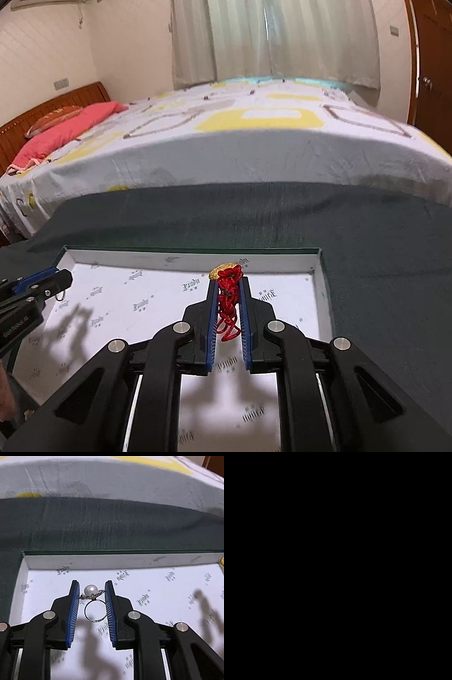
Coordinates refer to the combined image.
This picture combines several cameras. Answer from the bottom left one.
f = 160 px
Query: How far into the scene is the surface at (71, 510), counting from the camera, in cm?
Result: around 29.6cm
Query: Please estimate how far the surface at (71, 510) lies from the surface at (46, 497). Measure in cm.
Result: around 8.5cm
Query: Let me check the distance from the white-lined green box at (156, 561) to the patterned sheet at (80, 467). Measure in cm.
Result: around 27.4cm
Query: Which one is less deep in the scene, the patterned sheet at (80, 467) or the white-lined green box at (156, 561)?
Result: the white-lined green box
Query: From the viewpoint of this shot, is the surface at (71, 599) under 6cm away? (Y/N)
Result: N
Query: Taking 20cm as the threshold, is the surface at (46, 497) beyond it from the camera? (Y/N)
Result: Y
